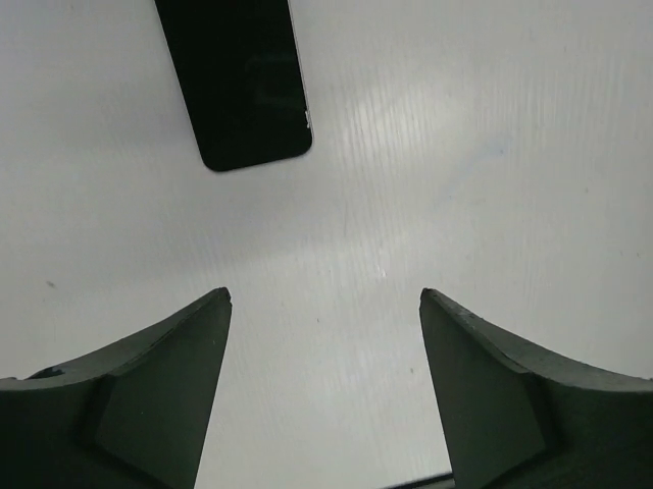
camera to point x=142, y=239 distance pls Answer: approx. 10.2 in
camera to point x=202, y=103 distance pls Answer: approx. 9.1 in
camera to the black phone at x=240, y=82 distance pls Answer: approx. 9.0 in
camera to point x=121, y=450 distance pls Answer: approx. 2.9 in
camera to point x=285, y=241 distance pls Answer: approx. 10.7 in
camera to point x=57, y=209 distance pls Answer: approx. 9.7 in
